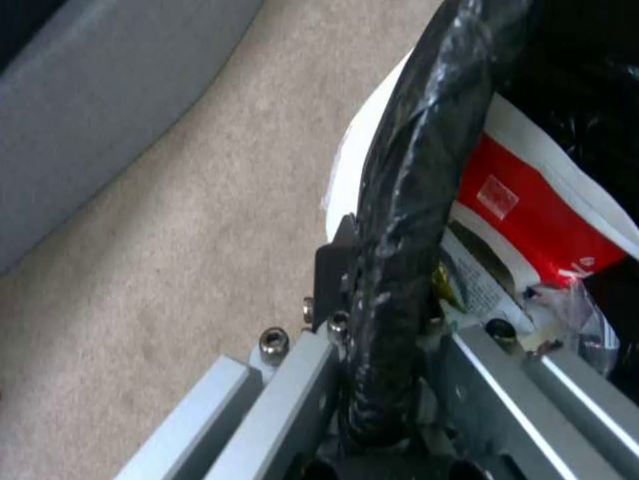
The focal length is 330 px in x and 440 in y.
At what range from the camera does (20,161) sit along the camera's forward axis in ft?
1.276

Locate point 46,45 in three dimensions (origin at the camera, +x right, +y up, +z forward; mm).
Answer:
(-300, 160, 352)

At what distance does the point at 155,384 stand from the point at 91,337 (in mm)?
115

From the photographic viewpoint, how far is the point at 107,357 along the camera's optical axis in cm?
41.5

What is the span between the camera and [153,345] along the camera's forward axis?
410 millimetres

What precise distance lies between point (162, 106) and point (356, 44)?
29.6cm

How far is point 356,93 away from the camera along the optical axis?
463mm

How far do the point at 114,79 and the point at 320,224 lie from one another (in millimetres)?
296

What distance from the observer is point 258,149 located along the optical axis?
460 mm

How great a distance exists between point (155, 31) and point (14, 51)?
5.73 inches

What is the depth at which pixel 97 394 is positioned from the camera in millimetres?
403

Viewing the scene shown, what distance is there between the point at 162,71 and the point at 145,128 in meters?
0.068

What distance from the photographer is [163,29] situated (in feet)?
1.390

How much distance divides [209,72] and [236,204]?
182 mm

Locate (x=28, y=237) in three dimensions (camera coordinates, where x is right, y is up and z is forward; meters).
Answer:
(-0.426, 0.003, 0.467)

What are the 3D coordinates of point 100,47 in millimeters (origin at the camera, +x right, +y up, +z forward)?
(-261, 172, 382)

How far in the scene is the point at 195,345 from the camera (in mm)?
404

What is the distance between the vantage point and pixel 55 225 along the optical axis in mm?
475
